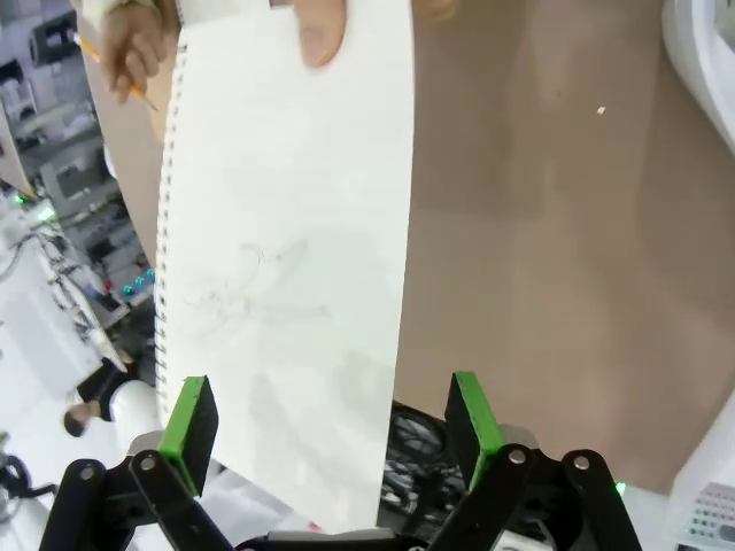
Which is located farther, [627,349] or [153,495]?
[627,349]

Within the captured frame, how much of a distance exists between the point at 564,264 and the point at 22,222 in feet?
7.68

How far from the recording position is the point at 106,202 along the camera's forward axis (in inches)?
74.46

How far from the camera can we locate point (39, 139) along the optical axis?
62.96 inches

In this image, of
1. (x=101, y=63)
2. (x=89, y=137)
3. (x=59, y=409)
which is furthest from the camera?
(x=59, y=409)

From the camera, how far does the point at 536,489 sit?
8.9 cm

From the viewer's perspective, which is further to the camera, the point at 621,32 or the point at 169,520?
the point at 621,32

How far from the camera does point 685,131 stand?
0.627 feet

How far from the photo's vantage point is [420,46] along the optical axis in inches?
10.35

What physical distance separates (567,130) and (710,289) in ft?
0.51

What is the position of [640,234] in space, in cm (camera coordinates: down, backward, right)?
(-3.5, -24.6, 18.8)

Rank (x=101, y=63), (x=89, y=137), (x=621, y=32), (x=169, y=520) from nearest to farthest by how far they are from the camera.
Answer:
(x=169, y=520) → (x=621, y=32) → (x=101, y=63) → (x=89, y=137)

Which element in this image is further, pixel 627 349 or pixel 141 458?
pixel 627 349

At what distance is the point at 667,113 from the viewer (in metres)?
0.19

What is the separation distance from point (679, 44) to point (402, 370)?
42.8 centimetres

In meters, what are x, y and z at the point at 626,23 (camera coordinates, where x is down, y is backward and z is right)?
(-0.155, -0.177, 0.152)

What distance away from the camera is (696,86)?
0.16m

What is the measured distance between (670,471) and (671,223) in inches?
11.30

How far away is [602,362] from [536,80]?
0.775 feet

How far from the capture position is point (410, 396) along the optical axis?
511 mm

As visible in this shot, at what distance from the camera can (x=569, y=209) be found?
0.887ft

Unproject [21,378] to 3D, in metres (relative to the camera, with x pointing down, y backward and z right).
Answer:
(0.549, -1.810, -2.053)

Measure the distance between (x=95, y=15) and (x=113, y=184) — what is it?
189.9 centimetres
